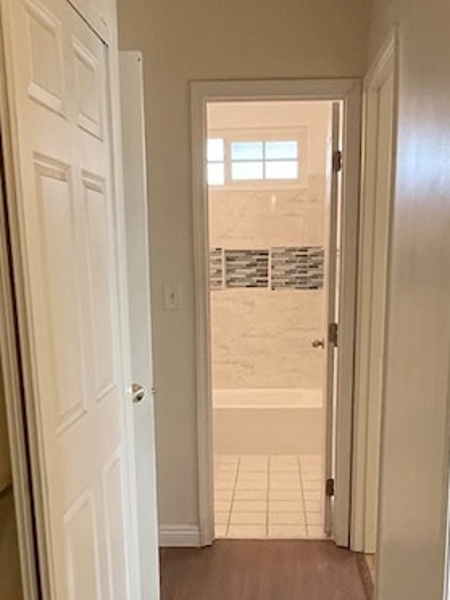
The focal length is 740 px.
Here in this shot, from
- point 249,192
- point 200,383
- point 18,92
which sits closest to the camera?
point 18,92

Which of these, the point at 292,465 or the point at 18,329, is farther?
the point at 292,465

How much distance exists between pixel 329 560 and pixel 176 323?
1.32 meters

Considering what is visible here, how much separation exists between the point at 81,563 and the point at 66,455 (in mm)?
309

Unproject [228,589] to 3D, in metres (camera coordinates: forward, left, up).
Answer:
(3.02, -0.01, -1.24)

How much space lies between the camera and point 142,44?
347 cm

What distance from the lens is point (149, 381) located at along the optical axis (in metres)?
2.75

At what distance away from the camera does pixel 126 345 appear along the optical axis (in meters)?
2.46

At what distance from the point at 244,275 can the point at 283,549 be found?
9.50 ft

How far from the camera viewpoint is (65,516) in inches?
67.4

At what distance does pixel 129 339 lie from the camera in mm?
2589

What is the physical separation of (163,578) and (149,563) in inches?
20.5

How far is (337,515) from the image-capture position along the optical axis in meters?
3.49

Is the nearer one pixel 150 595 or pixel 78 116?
pixel 78 116

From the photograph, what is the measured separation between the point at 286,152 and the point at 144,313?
11.5 ft

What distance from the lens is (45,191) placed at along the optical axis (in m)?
1.72

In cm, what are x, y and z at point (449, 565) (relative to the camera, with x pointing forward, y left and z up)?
(154, -49, -58)

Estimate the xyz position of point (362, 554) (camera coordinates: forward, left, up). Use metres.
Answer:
(3.37, -0.66, -1.21)

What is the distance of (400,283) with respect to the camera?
2260mm

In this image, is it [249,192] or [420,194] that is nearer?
[420,194]

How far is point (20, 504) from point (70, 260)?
2.03ft

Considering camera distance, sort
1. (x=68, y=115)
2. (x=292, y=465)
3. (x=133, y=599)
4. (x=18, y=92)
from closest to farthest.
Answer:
(x=18, y=92)
(x=68, y=115)
(x=133, y=599)
(x=292, y=465)

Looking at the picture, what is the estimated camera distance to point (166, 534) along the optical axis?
3.52 meters
